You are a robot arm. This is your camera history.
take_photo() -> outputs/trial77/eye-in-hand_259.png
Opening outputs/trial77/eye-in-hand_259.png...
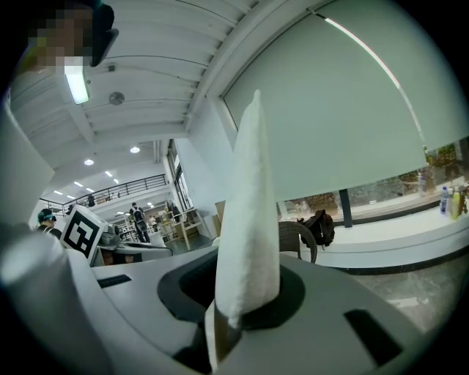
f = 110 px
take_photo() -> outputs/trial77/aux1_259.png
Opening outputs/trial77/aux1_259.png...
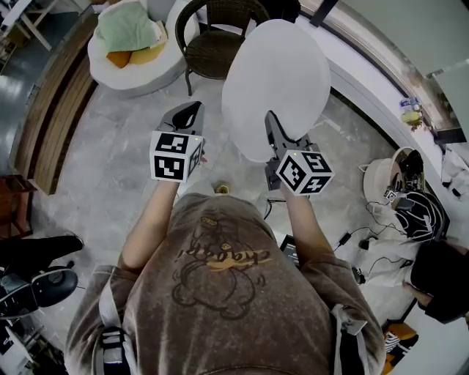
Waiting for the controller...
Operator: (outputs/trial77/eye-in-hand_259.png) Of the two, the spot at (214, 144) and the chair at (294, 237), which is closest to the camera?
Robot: The chair at (294, 237).
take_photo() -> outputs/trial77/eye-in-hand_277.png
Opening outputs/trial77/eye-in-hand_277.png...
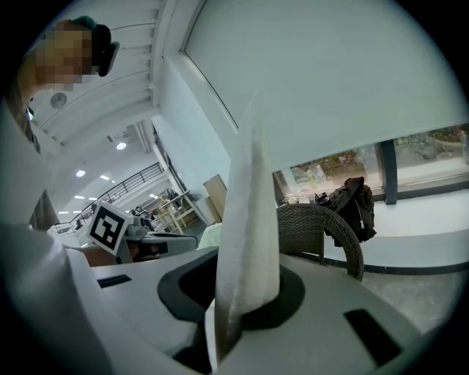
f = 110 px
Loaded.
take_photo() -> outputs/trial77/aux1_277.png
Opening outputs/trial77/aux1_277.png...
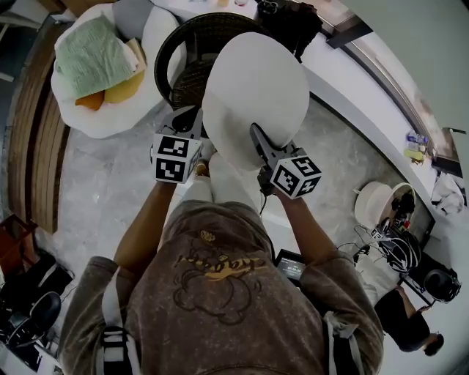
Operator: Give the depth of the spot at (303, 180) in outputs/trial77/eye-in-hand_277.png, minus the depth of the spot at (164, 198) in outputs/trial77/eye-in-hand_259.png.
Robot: -460 centimetres.
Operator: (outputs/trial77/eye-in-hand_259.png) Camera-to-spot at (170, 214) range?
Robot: 312 centimetres.
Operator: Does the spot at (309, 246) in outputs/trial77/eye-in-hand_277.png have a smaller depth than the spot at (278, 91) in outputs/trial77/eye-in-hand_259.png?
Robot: Yes.
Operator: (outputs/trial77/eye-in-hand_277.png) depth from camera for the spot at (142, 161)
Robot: 492 centimetres.
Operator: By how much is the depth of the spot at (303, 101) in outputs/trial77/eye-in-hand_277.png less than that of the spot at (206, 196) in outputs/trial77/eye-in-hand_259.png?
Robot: 182 centimetres.
